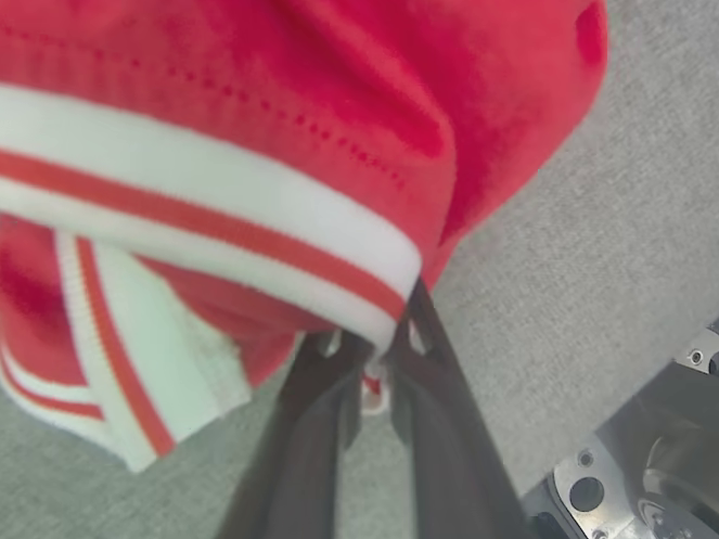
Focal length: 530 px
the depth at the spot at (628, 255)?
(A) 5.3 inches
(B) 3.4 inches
A
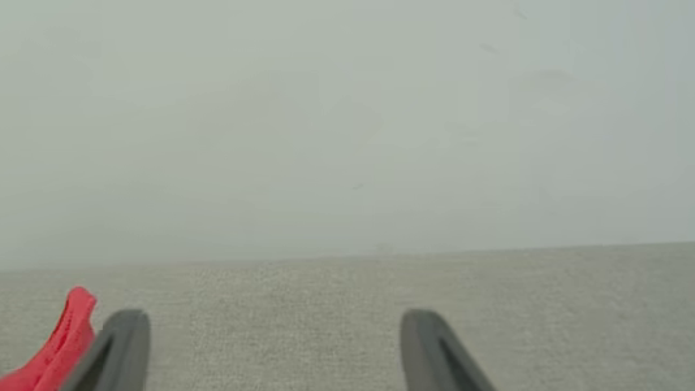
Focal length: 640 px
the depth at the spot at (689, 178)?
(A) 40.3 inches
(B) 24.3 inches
B
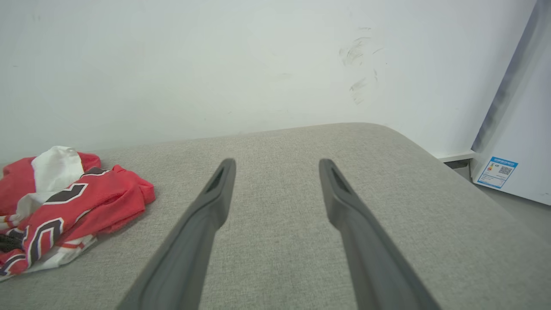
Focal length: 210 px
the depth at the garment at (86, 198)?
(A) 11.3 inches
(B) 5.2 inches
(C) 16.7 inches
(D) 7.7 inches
D
